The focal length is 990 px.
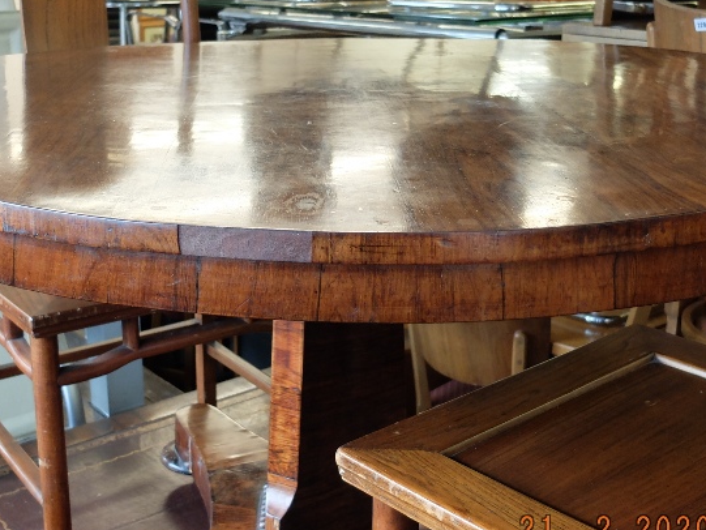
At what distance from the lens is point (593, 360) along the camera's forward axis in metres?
1.07

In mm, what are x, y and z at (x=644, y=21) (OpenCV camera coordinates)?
(907, -761, 3119)

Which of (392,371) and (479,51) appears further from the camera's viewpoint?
(479,51)

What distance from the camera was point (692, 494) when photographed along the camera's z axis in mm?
818

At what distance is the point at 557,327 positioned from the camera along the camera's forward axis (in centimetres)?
255

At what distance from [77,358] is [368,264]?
1.03 meters

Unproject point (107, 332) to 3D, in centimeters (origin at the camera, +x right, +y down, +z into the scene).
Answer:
(-63, 17, 251)

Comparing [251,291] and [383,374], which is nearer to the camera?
[251,291]

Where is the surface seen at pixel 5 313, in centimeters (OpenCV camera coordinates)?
(-53, 8, 150)

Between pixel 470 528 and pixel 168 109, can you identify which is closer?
pixel 470 528

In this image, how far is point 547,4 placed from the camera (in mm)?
3165

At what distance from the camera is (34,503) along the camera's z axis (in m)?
1.93

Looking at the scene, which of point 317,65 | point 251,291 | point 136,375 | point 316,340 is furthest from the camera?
point 136,375

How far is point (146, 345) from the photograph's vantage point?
5.22 ft

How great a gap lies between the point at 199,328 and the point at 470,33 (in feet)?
4.45

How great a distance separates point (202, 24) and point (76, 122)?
346cm

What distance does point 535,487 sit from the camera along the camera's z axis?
0.82 meters

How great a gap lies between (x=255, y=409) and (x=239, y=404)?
0.16 feet

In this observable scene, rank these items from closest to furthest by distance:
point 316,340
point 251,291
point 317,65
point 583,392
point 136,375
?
point 251,291 → point 583,392 → point 316,340 → point 317,65 → point 136,375

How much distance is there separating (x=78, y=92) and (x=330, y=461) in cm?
58

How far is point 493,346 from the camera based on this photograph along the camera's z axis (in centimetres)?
182

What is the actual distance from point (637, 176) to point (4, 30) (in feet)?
6.22

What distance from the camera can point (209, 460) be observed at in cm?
173
